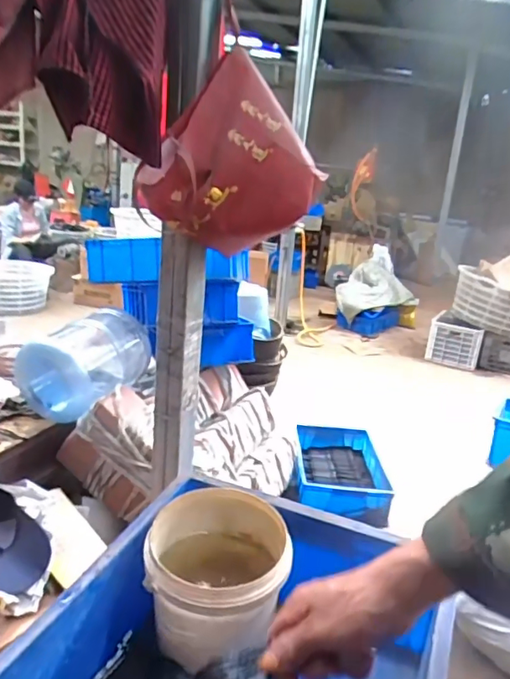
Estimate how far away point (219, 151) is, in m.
1.01
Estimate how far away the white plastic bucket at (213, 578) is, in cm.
59.0
